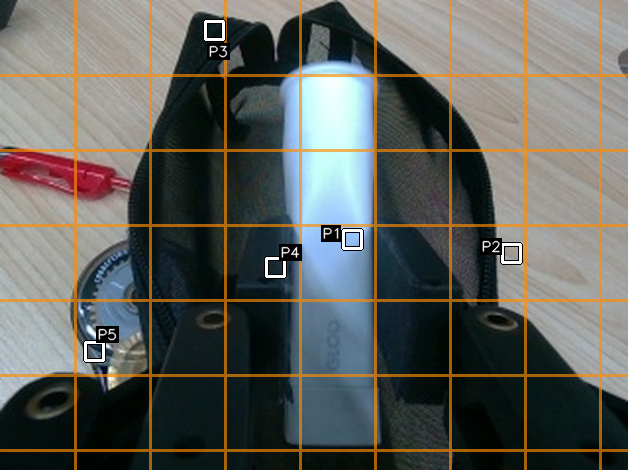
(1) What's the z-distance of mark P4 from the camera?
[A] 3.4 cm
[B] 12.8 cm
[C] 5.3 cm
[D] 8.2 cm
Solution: D
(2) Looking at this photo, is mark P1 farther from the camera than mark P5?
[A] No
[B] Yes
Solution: A
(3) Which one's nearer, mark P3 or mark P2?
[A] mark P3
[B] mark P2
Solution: A
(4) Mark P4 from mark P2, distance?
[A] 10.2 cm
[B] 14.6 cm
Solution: B
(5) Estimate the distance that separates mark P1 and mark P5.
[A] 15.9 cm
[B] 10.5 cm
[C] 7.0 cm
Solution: B
